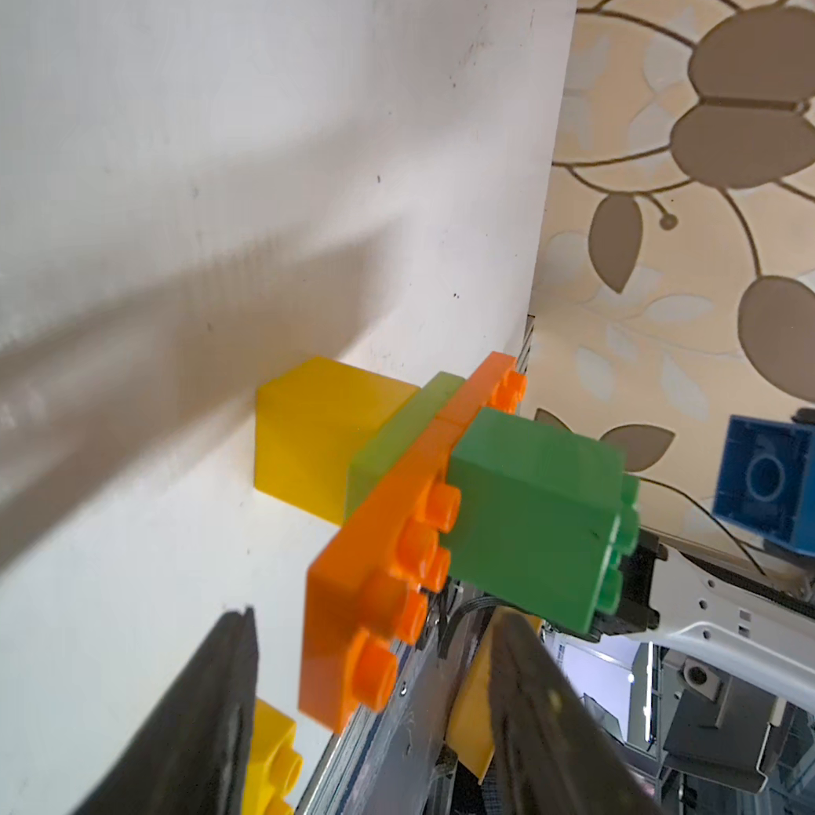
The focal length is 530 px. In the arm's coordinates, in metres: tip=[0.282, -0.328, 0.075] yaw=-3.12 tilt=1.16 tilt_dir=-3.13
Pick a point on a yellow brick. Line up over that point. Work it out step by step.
Yellow brick: pixel (317, 434)
Spot straight below the gripper: (135, 535)
Offset right in the image: about 0.043 m
Offset up in the image: about 0.003 m
Image right, in the arm's axes = (cos(yaw), sin(yaw)) = (cos(-3.12), sin(-3.12)) = (-1.000, -0.022)
Image up, in the arm's axes = (-sin(yaw), cos(yaw)) = (0.022, -1.000)
Move = offset right * image right + offset up * image up = 0.043 * (-1.000, -0.022) + 0.003 * (0.022, -1.000) = (-0.043, -0.004) m
New position = tip + move = (0.282, -0.328) + (-0.043, -0.004) = (0.239, -0.332) m
Distance to move = sqrt((-0.043)^2 + (-0.004)^2) = 0.043 m
Lined up before moving (within 0.02 m)? 0.043 >= 0.02, so no
